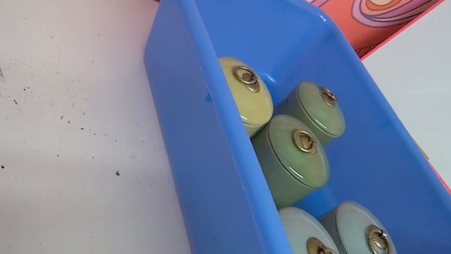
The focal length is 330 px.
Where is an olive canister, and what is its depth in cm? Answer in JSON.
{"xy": [291, 155], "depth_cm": 30.8}
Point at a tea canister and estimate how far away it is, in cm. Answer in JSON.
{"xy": [310, 240], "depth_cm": 24.9}
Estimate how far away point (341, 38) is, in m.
0.489
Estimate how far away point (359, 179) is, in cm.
43.5
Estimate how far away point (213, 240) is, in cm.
26.1
